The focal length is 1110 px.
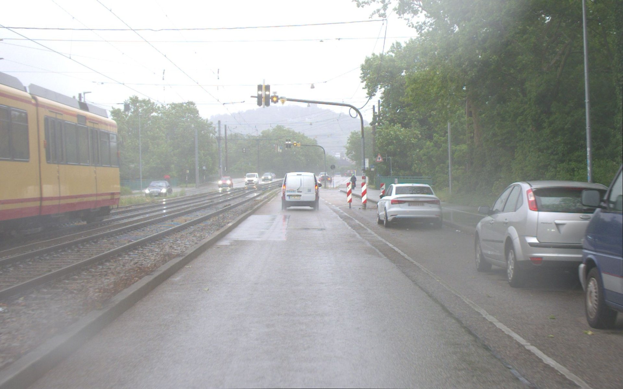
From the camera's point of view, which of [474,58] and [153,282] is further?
[474,58]

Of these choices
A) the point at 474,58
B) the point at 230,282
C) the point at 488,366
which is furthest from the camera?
the point at 474,58

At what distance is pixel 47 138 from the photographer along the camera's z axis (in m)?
26.2

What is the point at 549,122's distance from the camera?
41.9 m

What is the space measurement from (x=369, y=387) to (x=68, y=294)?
7432mm

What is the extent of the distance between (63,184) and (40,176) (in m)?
2.38

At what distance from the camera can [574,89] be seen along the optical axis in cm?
4245

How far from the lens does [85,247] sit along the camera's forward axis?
79.3ft

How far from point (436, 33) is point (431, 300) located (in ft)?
110

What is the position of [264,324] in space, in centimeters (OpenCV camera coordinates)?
(-46, 137, 1148)

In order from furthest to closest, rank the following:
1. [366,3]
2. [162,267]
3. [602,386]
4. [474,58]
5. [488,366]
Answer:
[366,3], [474,58], [162,267], [488,366], [602,386]

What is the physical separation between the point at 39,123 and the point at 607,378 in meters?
19.1

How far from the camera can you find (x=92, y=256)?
70.1 feet

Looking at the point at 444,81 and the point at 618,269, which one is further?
the point at 444,81

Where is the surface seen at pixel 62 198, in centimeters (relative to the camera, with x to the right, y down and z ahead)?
(-611, 19, 2757)

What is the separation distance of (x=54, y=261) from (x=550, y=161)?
2295cm

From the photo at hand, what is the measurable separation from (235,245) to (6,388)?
1714cm

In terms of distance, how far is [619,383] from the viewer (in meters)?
8.34

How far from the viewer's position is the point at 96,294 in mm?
13891

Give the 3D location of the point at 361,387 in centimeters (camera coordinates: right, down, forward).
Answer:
(38, 144, 817)

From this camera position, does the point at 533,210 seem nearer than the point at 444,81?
Yes

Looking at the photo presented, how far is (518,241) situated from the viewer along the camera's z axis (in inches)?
619

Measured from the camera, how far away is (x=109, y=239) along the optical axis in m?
27.1
